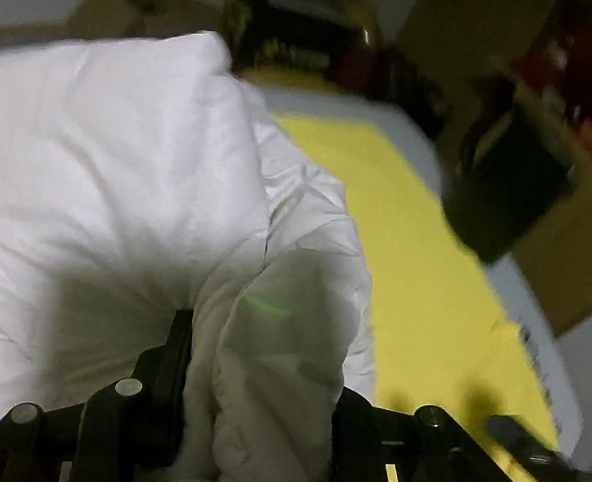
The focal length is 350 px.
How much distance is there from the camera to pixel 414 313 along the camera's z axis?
0.377m

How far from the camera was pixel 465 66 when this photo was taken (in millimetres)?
1691

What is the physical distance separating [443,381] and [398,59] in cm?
196.8

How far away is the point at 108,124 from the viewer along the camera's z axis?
13.1cm

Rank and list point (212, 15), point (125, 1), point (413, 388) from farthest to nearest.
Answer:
point (212, 15) > point (125, 1) > point (413, 388)

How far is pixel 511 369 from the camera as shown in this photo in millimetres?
401

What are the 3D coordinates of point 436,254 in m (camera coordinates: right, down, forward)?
(0.199, 0.019, 0.465)

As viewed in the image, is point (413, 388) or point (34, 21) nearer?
point (413, 388)

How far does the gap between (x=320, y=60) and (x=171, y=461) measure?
5.518 feet

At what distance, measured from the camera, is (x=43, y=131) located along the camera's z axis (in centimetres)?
12.4

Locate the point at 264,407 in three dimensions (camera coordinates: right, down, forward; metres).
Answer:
(-0.005, 0.034, 0.066)

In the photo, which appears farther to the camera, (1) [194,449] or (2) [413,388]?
(2) [413,388]

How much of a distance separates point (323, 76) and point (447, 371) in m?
1.542

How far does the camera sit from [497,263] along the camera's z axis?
21.75 inches

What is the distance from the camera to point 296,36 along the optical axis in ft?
4.326

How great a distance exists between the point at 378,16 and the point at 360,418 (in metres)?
2.337

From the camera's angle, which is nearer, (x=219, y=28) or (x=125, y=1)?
(x=125, y=1)

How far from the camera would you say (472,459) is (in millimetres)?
56

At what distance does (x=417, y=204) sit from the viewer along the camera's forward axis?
0.519 metres

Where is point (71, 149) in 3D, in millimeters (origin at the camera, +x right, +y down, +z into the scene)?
(-97, -41, 127)

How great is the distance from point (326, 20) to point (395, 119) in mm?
886

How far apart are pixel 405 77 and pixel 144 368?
6.484ft

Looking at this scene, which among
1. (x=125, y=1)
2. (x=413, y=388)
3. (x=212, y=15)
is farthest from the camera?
(x=212, y=15)
